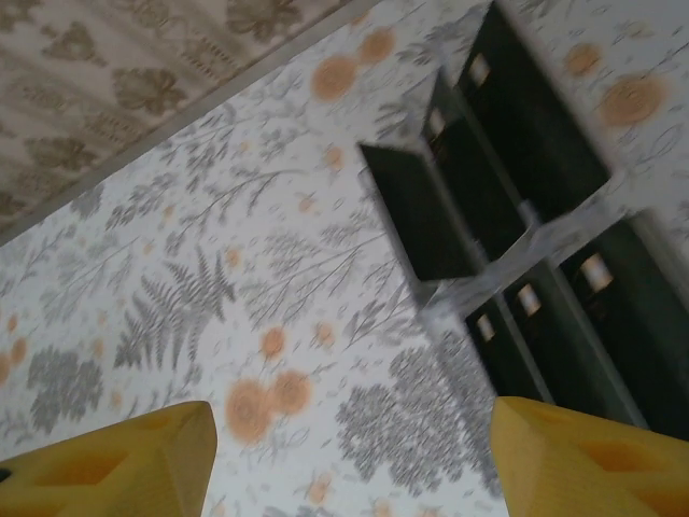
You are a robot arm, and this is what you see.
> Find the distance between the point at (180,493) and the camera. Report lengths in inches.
3.0 inches
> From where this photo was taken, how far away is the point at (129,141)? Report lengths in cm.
45.5 centimetres
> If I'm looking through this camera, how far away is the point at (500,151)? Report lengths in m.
0.172 metres
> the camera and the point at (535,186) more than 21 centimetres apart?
no
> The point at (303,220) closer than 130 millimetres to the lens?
no
